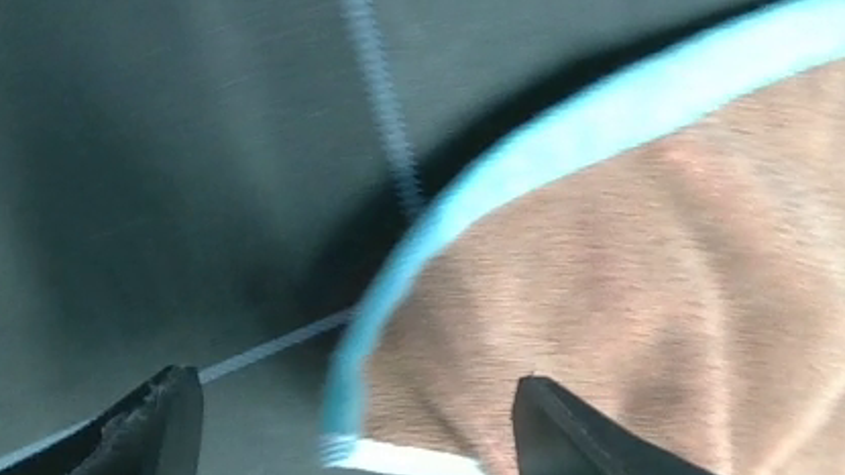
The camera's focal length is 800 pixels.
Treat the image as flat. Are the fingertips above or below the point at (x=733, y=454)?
Above
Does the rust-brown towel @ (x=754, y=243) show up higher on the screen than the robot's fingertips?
Yes
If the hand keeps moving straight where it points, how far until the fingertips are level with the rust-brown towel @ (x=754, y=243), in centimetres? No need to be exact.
5 centimetres
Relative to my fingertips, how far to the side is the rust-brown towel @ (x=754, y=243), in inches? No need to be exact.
Right by 4 inches
